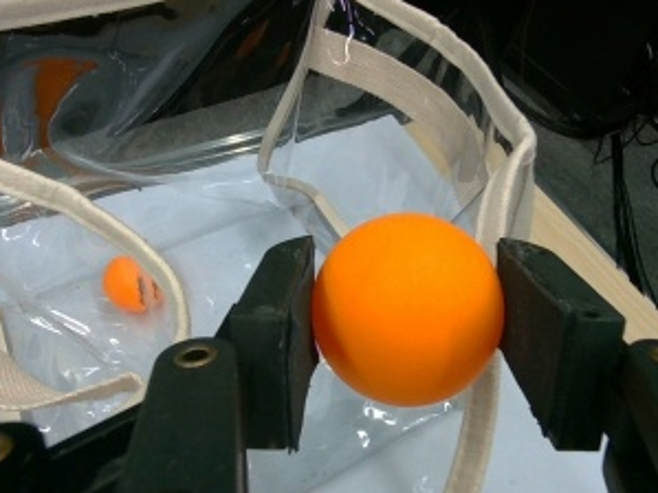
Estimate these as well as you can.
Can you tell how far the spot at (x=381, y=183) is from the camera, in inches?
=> Roughly 16.6 inches from the viewpoint.
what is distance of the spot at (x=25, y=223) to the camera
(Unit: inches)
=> It's about 14.7 inches away.
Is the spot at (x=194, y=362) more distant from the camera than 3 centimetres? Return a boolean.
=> true
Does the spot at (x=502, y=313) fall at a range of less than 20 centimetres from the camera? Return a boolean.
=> true
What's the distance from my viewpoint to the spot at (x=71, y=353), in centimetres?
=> Maybe 31.8 centimetres.
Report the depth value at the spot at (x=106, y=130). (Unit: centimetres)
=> It's roughly 26.9 centimetres from the lens.
